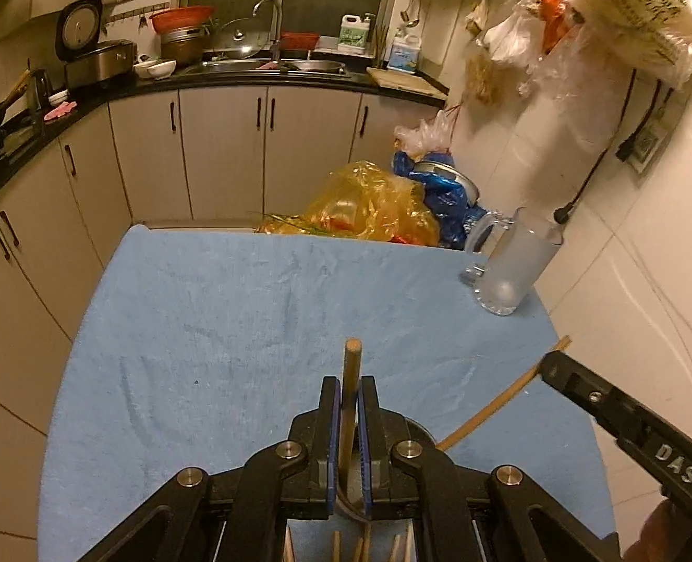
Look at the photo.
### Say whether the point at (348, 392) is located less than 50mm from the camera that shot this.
No

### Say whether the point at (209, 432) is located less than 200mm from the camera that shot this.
No

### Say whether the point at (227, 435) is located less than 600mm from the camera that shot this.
Yes

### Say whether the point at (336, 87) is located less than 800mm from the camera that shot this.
No

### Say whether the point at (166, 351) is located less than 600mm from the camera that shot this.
Yes

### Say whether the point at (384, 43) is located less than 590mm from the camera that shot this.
No

